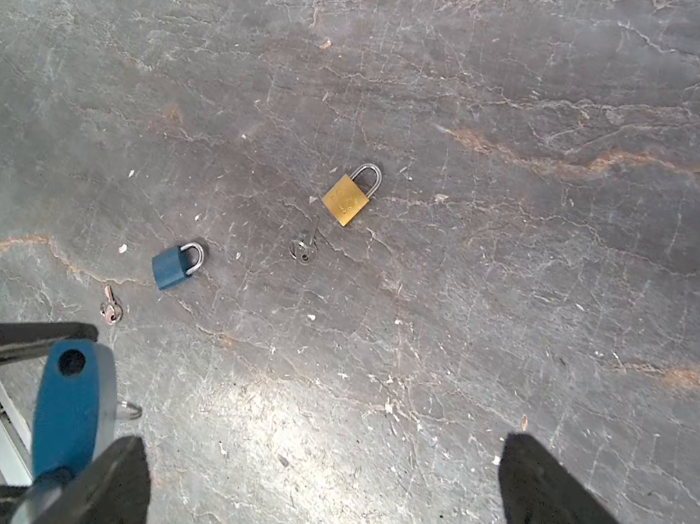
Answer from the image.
If the camera image were flipped horizontally, on which side of the smaller blue padlock near [172, 268] would the brass padlock near [347, 199] appear, right or left?
left

After a vertical cut through the gripper's center, which piece, right or left, should I keep to get rid of the smaller blue padlock near [172, 268]?
right

